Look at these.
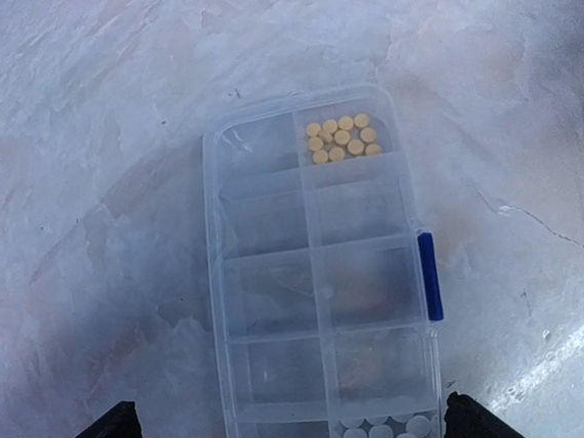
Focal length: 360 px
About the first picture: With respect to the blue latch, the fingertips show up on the left side of the frame.
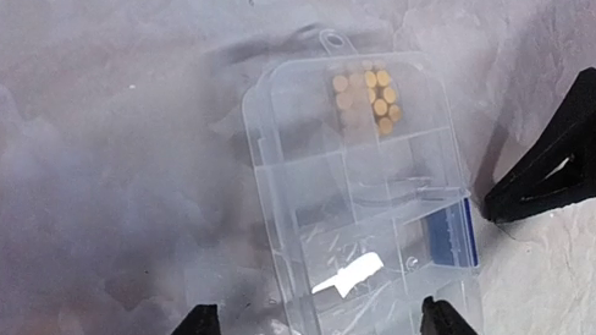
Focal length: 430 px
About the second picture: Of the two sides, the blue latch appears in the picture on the right.
